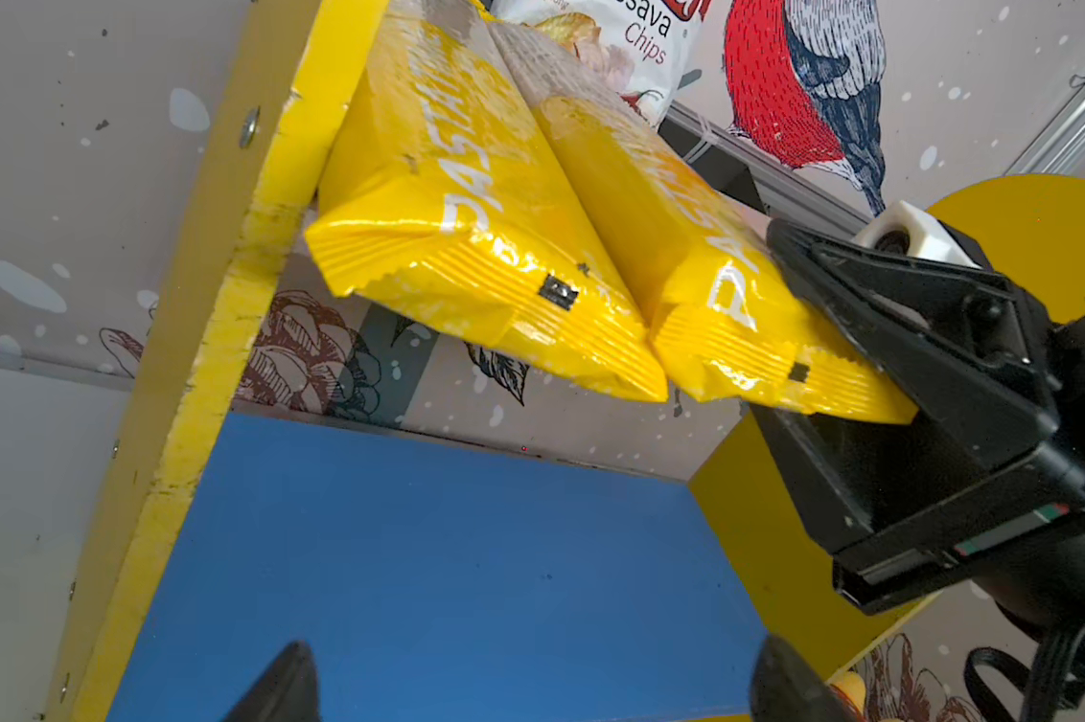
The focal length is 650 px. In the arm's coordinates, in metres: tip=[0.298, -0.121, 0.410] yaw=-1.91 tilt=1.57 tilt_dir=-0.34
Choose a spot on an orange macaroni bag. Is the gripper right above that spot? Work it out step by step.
Orange macaroni bag: pixel (449, 232)
Going straight down, the gripper lands: below the picture
Error right in the picture: about -0.033 m
Error up in the picture: about 0.051 m
Picture right, in the arm's axes = (cos(yaw), sin(yaw)) = (cos(-1.91), sin(-1.91)) = (-0.333, -0.943)
Picture up, in the arm's axes = (-sin(yaw), cos(yaw)) = (0.943, -0.333)
Move = error right * picture right + error up * picture up = -0.033 * (-0.333, -0.943) + 0.051 * (0.943, -0.333) = (0.059, 0.014) m
Goal = tip + move = (0.298, -0.121) + (0.059, 0.014) = (0.357, -0.107) m
Length of the move = sqrt(0.059^2 + 0.014^2) = 0.061 m
Lined up (within 0.02 m)? 0.061 >= 0.02, so no
